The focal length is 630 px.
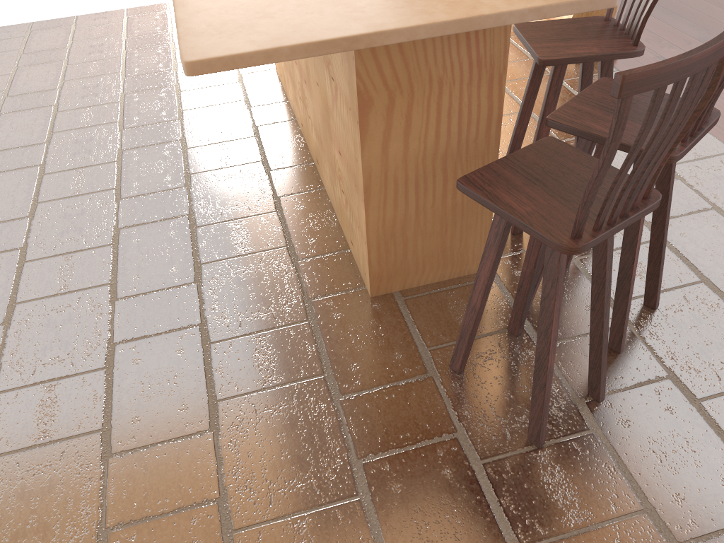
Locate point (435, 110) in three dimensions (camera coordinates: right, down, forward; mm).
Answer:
(256, -562, 2190)

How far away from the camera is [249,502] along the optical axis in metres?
2.00

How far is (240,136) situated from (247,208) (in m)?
0.77

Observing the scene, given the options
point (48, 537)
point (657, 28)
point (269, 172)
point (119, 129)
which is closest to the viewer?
point (48, 537)

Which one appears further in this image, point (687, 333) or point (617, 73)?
point (687, 333)

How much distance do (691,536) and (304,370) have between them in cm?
137

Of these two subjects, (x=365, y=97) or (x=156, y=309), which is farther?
(x=156, y=309)

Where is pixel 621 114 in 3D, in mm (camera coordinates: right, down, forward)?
(519, -314, 1256)

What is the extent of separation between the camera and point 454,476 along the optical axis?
6.67 feet

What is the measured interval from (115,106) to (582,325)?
3.35 m

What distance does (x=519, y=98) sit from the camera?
3.98 m

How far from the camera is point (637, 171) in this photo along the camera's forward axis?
4.81 feet

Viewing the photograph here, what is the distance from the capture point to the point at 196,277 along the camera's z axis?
285cm

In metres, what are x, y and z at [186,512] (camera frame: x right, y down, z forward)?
(-0.56, 0.76, 1.99)

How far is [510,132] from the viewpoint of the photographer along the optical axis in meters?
3.66

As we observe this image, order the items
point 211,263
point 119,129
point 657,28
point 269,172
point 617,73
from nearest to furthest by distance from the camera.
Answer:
point 617,73 < point 211,263 < point 269,172 < point 119,129 < point 657,28

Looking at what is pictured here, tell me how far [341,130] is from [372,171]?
0.32m

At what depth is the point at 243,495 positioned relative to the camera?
6.64 ft

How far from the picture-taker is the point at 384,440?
215cm

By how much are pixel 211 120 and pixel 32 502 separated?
2594 millimetres

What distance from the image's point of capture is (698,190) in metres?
3.13

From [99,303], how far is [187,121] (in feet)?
5.47

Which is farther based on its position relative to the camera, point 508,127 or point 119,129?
point 119,129
